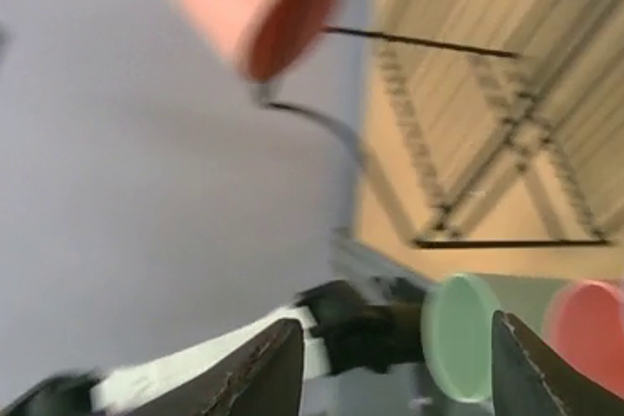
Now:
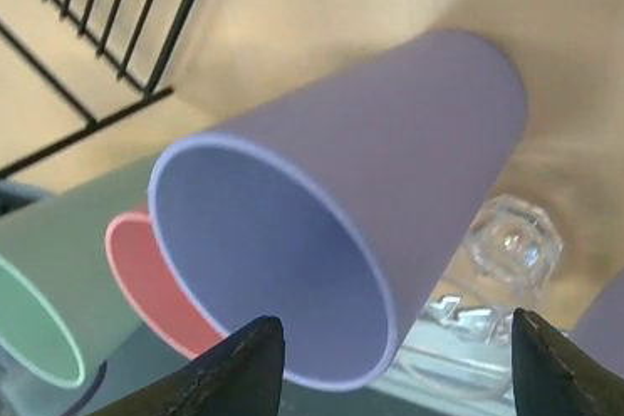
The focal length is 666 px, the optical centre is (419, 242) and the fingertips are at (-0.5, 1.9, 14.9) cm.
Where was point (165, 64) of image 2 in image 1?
[620, 224]
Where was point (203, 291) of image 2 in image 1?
out of view
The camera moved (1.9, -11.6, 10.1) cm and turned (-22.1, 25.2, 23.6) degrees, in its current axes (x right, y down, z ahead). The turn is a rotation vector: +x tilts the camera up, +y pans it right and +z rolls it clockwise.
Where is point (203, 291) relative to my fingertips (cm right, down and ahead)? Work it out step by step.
Same point in image 1: out of view, so can't triangulate
Depth ≈ 21.1 cm
Right of the camera = (x − centre x) × depth / focal length = (203 − 419) × 21.1 / 666 = -6.8 cm
Down from the camera = (y − centre y) × depth / focal length = (291 − 242) × 21.1 / 666 = 1.6 cm
From the fingertips = (right, down, depth) − fingertips = (-6.8, 1.6, 21.1) − (-0.5, 1.9, 14.9) = (-6.3, -0.3, 6.2) cm
Between the fingers? no
